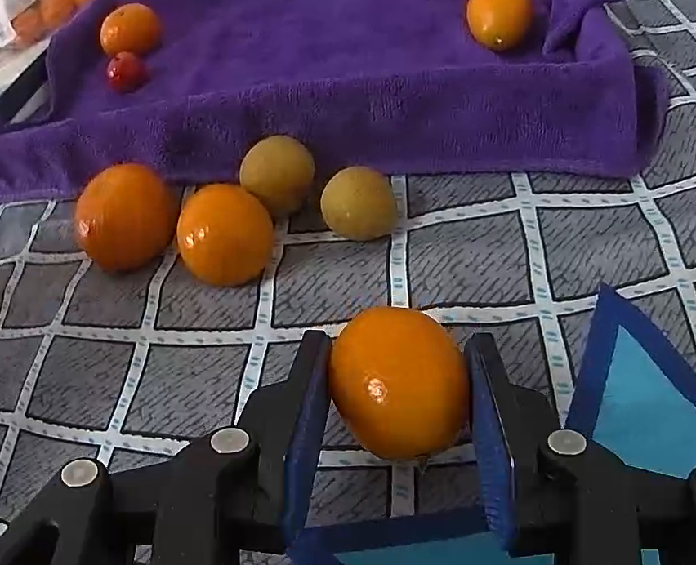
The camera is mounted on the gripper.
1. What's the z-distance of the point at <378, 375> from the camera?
approx. 10.2 centimeters
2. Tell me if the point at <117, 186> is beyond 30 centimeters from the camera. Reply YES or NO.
NO
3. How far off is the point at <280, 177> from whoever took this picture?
approx. 16.3 centimeters
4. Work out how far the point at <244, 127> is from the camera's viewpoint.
approx. 17.3 centimeters
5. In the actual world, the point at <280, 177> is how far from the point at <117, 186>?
approx. 6.1 centimeters
